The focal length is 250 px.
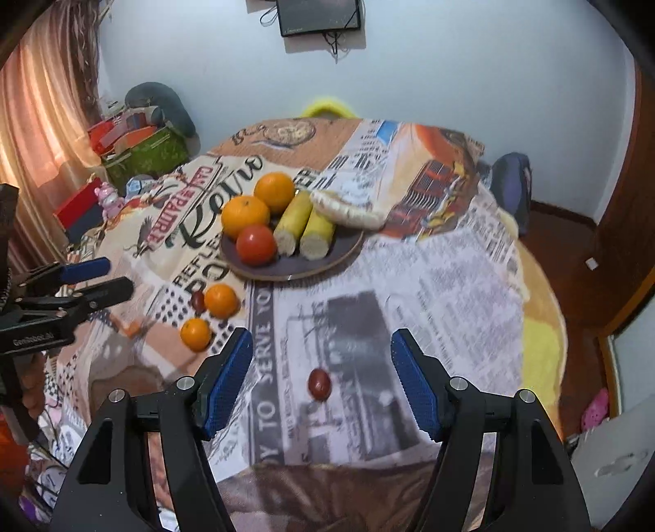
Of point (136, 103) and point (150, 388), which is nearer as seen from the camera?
point (150, 388)

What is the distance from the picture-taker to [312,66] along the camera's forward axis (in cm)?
99.1

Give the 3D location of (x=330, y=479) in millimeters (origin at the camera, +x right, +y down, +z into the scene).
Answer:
(8, 164, 150)

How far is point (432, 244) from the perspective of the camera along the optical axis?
308 mm

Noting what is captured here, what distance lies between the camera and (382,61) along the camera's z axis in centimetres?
90.2

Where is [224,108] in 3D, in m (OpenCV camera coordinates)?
(-0.584, -0.992, 1.228)

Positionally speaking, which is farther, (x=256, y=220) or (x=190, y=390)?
(x=256, y=220)

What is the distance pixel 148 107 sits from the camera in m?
1.060

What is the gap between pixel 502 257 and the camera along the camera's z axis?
0.279 m

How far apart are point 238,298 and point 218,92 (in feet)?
4.891

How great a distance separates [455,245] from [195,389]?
327 mm

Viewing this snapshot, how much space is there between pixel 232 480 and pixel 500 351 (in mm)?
274

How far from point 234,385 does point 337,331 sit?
0.557 feet

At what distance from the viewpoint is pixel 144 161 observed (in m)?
1.137

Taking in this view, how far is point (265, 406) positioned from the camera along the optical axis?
0.642ft

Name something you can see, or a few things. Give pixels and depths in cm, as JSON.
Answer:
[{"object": "dark plate", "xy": [335, 256], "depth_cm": 29.7}]

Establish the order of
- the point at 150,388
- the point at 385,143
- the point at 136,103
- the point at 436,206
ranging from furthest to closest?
the point at 136,103, the point at 385,143, the point at 436,206, the point at 150,388

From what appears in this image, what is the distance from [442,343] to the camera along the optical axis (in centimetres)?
22.0
